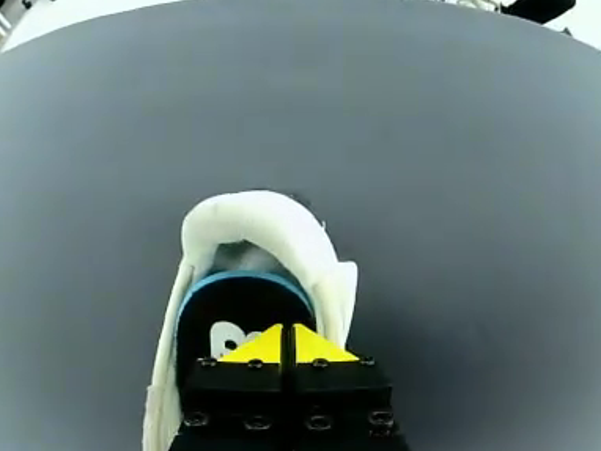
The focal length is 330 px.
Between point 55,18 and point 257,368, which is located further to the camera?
point 55,18

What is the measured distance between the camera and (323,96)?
0.815ft

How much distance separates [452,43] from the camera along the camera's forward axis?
0.263 m

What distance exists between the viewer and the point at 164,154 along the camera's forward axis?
9.47 inches

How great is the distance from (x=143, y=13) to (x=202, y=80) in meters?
0.154

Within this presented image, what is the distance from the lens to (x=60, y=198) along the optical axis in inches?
9.26

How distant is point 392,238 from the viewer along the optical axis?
0.217 meters

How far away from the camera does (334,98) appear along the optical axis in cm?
24.8

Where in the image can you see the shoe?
(254, 230)

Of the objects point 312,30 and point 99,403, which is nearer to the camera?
point 99,403

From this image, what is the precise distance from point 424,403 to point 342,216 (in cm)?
14.0

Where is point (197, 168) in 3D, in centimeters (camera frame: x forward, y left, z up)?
(23.6, 7.6, 4.1)

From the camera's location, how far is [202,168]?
0.774 feet

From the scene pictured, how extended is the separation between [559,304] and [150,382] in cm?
30.7

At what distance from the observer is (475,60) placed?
0.257 m

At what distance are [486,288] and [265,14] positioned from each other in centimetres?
31.0

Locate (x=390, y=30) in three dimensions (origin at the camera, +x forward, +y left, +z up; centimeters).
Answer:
(26.8, -8.8, 18.3)

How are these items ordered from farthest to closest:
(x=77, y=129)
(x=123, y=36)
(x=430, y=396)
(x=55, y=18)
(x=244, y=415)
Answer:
(x=55, y=18), (x=123, y=36), (x=77, y=129), (x=430, y=396), (x=244, y=415)
